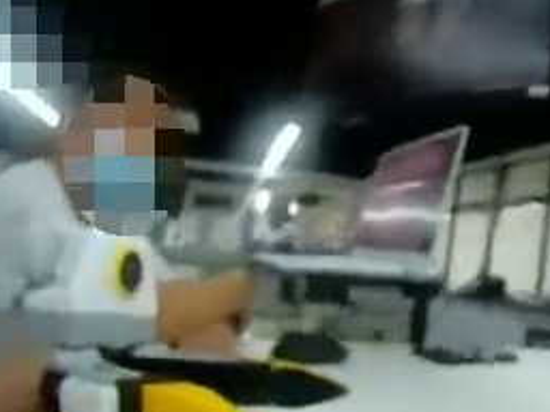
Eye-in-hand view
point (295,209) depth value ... 548.9 centimeters
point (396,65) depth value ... 87.8 centimeters
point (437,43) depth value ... 80.6 centimeters
